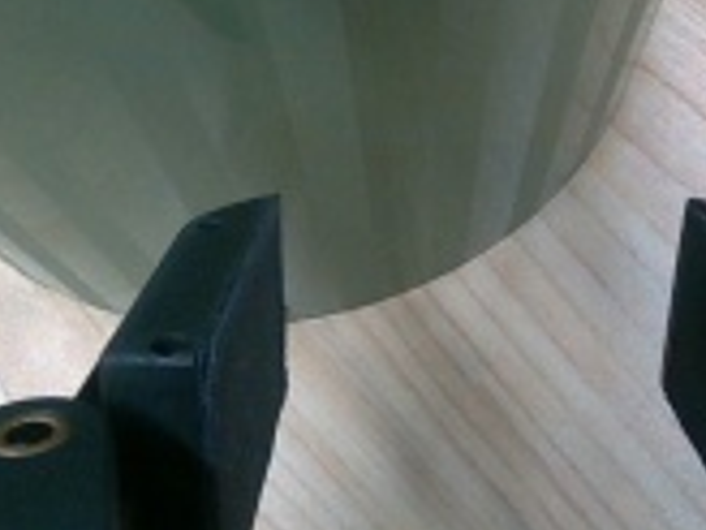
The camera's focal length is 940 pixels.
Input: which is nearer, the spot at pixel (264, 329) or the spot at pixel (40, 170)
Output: The spot at pixel (264, 329)
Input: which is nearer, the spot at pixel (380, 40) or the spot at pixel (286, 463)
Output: The spot at pixel (380, 40)
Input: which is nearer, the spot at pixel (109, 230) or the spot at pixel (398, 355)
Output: The spot at pixel (109, 230)
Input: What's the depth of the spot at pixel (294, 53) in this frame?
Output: Around 10.9 cm
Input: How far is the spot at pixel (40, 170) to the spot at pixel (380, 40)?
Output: Around 5.0 cm
